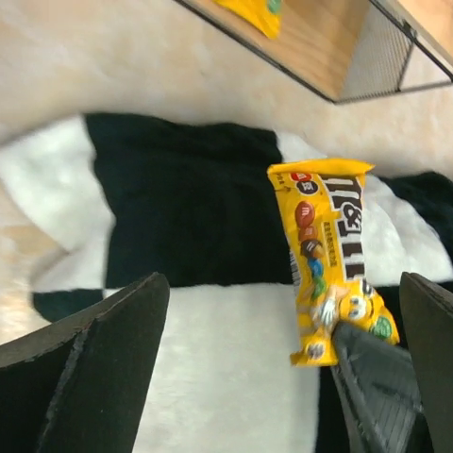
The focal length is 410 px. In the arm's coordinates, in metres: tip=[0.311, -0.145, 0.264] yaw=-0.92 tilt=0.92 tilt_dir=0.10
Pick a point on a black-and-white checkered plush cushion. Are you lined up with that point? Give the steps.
Black-and-white checkered plush cushion: pixel (144, 189)
Spot straight below the gripper: (155, 233)
Gap right in the image: about -0.001 m
Gap up in the image: about 0.028 m
Image right, in the arm's axes = (cos(yaw), sin(yaw)) = (cos(-0.92), sin(-0.92)) = (0.606, -0.796)
Image up, in the arm's axes = (-sin(yaw), cos(yaw)) = (0.796, 0.606)
Move = gap right * image right + gap up * image up = -0.001 * (0.606, -0.796) + 0.028 * (0.796, 0.606) = (0.022, 0.018) m
New position = tip + move = (0.311, -0.145) + (0.022, 0.018) = (0.333, -0.127) m
Distance to move = sqrt(0.022^2 + 0.018^2) = 0.028 m
Lined up (within 0.02 m)? 0.028 >= 0.02, so no
